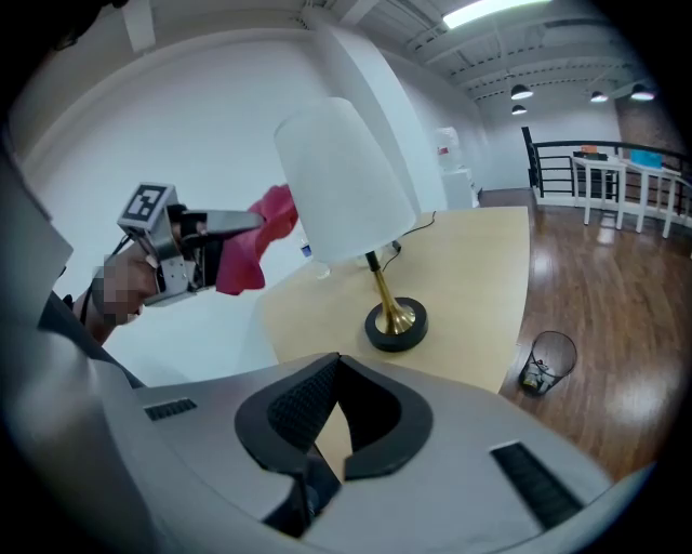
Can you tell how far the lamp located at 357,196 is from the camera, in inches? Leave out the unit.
6.2
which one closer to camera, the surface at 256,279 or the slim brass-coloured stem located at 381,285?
surface at 256,279
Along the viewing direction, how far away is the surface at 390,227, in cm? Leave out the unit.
16.5
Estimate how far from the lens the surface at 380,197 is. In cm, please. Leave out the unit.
15.9
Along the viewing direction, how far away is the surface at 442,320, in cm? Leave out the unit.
28.3
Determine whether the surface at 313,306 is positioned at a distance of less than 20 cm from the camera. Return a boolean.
false
